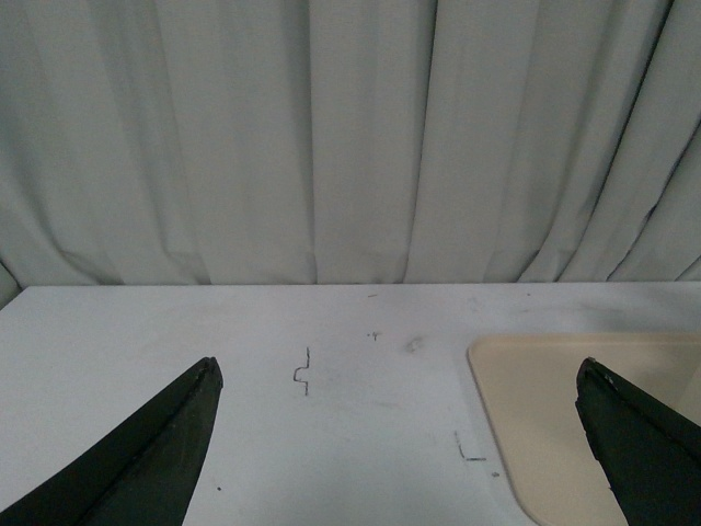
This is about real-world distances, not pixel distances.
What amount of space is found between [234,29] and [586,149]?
38.3cm

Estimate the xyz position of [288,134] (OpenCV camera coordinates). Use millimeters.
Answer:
(-65, -144, 465)

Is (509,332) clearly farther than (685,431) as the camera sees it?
Yes

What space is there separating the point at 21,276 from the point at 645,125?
0.786 metres

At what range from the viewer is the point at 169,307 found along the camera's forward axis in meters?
0.559

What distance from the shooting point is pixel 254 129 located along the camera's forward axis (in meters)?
0.459

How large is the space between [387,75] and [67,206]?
405mm

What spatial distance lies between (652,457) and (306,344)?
43.3 cm

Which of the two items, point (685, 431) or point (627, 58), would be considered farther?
point (627, 58)

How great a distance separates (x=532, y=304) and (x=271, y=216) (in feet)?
1.152

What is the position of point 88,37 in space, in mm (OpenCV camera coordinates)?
(-245, -217, 406)

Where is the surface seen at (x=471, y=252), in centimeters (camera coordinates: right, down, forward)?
(15.5, -2.1, 55.8)

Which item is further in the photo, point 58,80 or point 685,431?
point 58,80

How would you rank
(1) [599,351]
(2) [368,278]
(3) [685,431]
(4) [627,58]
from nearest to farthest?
(3) [685,431], (4) [627,58], (1) [599,351], (2) [368,278]

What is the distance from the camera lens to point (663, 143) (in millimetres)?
459

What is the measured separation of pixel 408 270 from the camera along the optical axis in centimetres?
57.4

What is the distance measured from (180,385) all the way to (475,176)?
1.501ft

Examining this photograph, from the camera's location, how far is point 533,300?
22.55 inches

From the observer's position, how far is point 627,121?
0.461 m

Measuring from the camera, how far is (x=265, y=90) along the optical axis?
43.9 centimetres

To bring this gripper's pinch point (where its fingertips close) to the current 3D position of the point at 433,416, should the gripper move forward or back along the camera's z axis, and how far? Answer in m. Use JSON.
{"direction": "forward", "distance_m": 0.304}

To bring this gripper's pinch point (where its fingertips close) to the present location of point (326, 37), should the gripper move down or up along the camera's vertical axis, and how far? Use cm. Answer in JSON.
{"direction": "up", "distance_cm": 23.8}

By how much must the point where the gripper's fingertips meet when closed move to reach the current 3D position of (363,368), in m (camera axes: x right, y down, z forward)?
(0.005, 0.083, 0.360)

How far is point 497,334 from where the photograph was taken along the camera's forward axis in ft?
1.630

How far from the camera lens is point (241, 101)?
442 millimetres

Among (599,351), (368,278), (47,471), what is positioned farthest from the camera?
(368,278)

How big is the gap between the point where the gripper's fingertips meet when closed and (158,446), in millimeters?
51
